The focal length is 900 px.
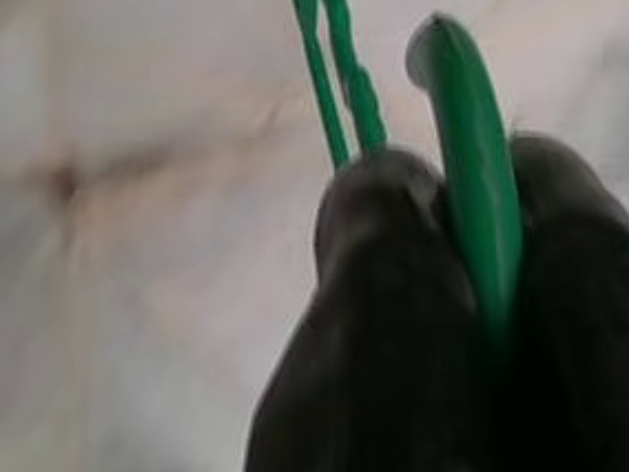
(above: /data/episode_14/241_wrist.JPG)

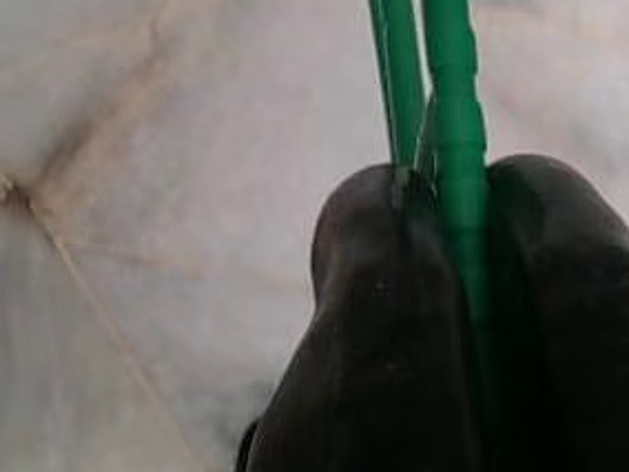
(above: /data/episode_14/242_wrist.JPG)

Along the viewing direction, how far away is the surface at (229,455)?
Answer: 64.7cm from the camera.
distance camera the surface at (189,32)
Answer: Looks like 65.1cm.
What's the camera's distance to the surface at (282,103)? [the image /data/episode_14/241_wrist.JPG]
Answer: Roughly 67.7cm.
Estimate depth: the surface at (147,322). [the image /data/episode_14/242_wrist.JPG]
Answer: I'd estimate 65.0cm.
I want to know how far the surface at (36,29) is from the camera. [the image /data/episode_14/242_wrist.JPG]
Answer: About 66.0cm from the camera.
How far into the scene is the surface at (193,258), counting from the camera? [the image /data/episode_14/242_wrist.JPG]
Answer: The camera is 64.8cm from the surface at (193,258).
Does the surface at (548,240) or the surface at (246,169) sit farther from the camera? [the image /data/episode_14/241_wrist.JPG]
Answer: Probably the surface at (246,169).
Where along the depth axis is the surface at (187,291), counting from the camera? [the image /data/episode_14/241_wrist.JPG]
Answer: 65.1cm, roughly.
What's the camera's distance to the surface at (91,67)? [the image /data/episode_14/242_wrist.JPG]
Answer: Close to 65.6cm.
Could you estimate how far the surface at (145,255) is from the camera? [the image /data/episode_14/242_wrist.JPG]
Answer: About 65.1cm.
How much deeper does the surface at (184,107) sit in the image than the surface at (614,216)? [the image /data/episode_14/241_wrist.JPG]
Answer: The surface at (184,107) is 59.7cm farther back.
